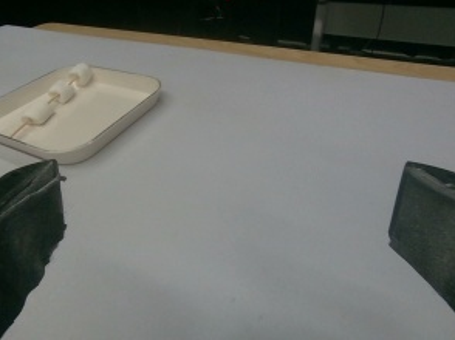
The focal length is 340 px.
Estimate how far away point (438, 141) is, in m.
0.27
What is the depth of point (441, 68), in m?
0.42
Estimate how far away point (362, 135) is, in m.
0.28
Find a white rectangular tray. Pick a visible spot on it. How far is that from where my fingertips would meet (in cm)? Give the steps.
Where the fingertips would meet: at (218, 173), depth ~ 11.2 cm
White rectangular tray: at (119, 95), depth ~ 37.4 cm
Forward = object depth - fingertip depth = 37.4 - 11.2 = 26.2 cm
Right of the fingertips ~ -8.8 cm
Down from the fingertips ~ -7.2 cm
Straight-line distance = sqrt(forward**2 + right**2 + down**2) = sqrt(26.2**2 + (-8.8)**2 + (-7.2)**2) = 28.6 cm
